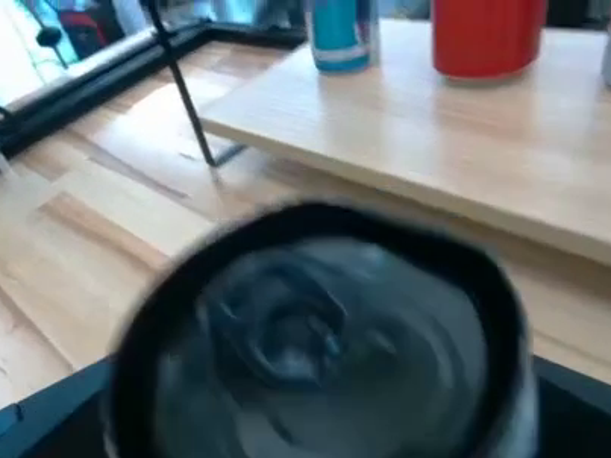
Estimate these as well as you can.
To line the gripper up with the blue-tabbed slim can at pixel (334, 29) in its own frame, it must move 9.8 cm up.
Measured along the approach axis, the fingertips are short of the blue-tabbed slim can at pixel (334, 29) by 29.4 cm.
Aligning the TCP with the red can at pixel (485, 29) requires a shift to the right.
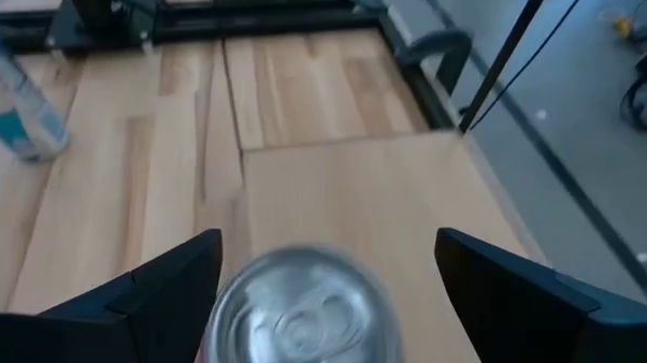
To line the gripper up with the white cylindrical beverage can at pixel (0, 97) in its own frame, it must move 2.1 cm up.
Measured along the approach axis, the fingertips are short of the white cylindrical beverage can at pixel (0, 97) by 19.0 cm.
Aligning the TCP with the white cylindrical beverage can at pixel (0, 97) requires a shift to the left.
